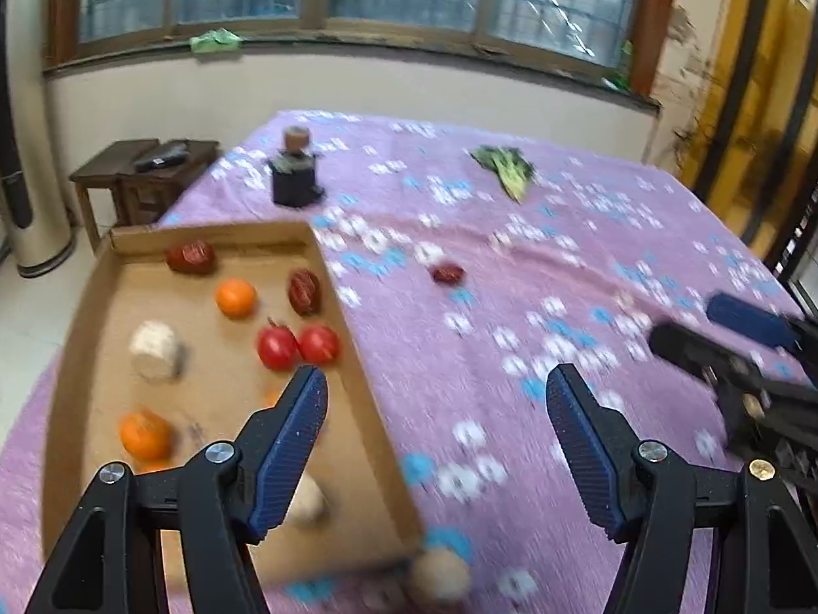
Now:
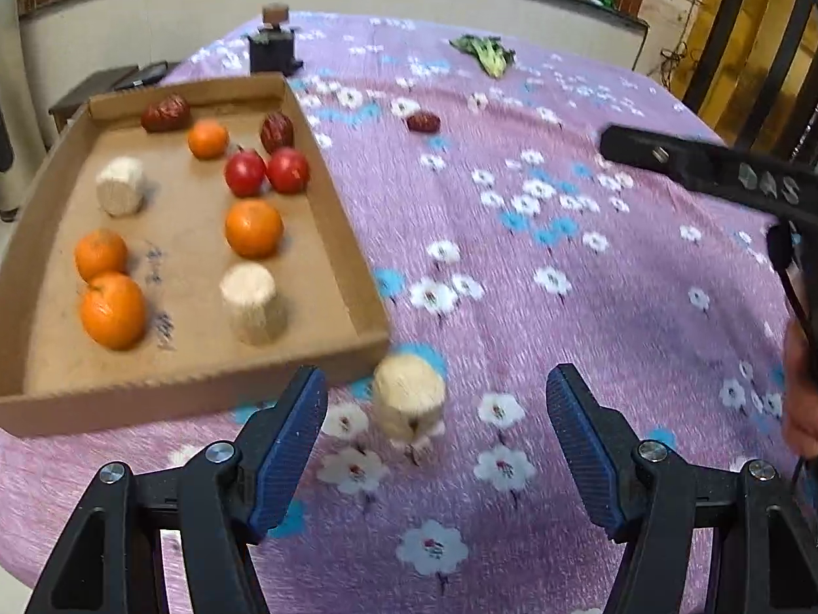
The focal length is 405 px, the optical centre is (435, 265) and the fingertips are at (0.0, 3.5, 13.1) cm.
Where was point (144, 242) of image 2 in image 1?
[183, 415]
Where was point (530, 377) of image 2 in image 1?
[543, 554]
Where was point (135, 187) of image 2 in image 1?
[170, 361]
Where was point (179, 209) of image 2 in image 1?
[213, 380]
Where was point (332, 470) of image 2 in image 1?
out of view
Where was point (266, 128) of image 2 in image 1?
[294, 288]
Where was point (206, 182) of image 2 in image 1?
[237, 347]
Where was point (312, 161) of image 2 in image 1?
[340, 333]
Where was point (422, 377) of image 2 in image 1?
[452, 570]
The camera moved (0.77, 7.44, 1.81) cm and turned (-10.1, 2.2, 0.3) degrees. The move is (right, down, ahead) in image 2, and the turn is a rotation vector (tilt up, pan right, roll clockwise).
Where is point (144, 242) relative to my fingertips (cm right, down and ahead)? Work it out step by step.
In image 1: (183, 415)
Lens distortion: too large to triangulate
Estimated depth ≈ 20.2 cm
Right of the camera ≈ -17.9 cm
Down from the camera ≈ -1.5 cm
From the fingertips = (right, down, depth) − fingertips = (-17.9, -1.5, 20.2) − (0.0, 3.5, 13.1) = (-17.9, -5.0, 7.1) cm
Is that point where the fingertips would close? no
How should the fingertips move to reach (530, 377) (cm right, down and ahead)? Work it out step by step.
In image 1: (543, 554)
Lens distortion: too large to triangulate
Estimated depth ≈ 19.7 cm
Right of the camera ≈ 4.8 cm
Down from the camera ≈ 5.7 cm
From the fingertips = (right, down, depth) − fingertips = (4.8, 5.7, 19.7) − (0.0, 3.5, 13.1) = (4.8, 2.2, 6.6) cm
Is that point where the fingertips would close? no
